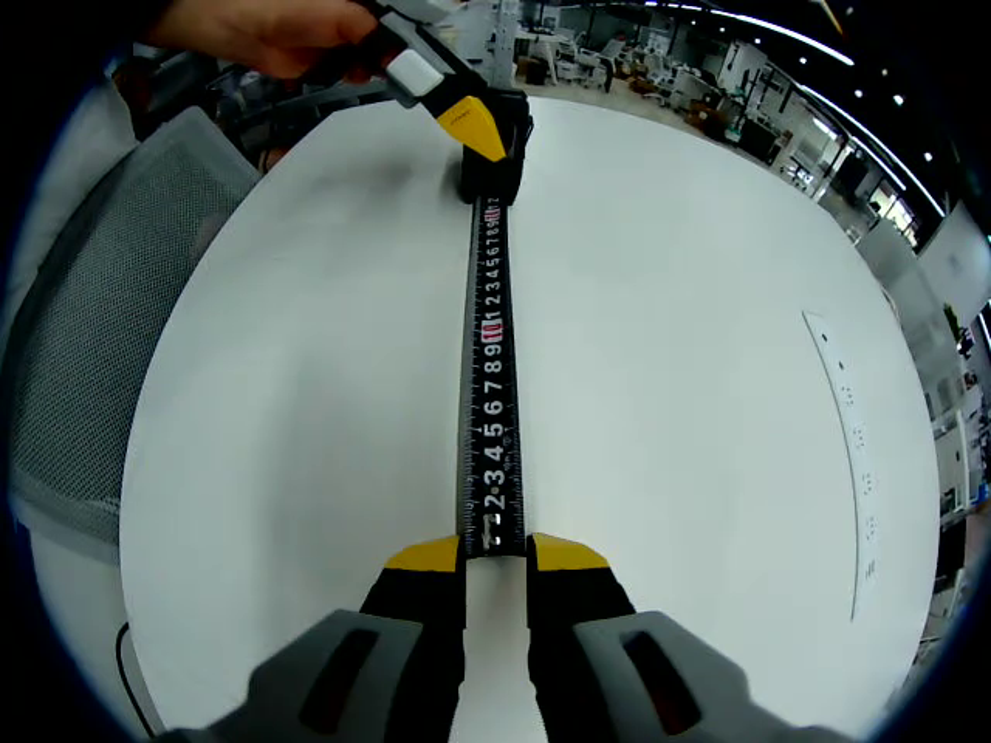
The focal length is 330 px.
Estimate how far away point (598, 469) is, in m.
0.14
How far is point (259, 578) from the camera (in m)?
0.11
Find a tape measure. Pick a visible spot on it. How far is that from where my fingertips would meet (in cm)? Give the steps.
Where the fingertips would meet: pixel (510, 532), depth ≈ 12.5 cm
Tape measure: pixel (490, 496), depth ≈ 12.2 cm
Forward = object depth - fingertip depth = 12.2 - 12.5 = -0.3 cm
Right of the fingertips ≈ -0.8 cm
Down from the fingertips ≈ -1.8 cm
Total distance = √(forward² + right² + down²) = √((-0.3)² + (-0.8)² + (-1.8)²) = 2.0 cm
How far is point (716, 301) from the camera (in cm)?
19.9
